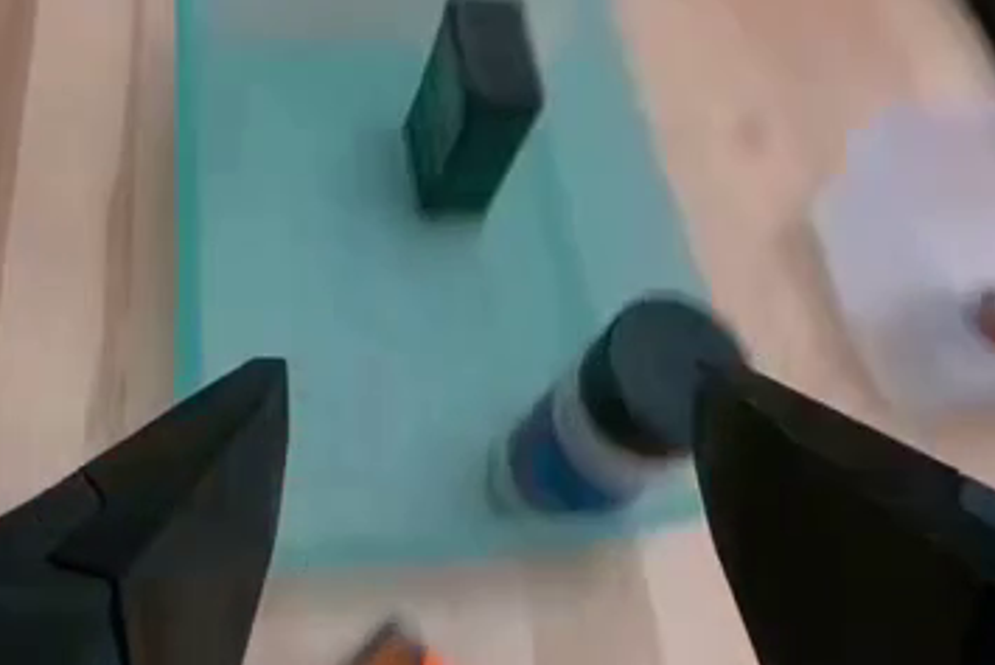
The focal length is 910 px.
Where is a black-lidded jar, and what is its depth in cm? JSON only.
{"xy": [601, 436], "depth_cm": 25.9}
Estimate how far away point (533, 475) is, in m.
0.304
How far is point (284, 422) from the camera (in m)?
0.102
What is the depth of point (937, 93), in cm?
51.0
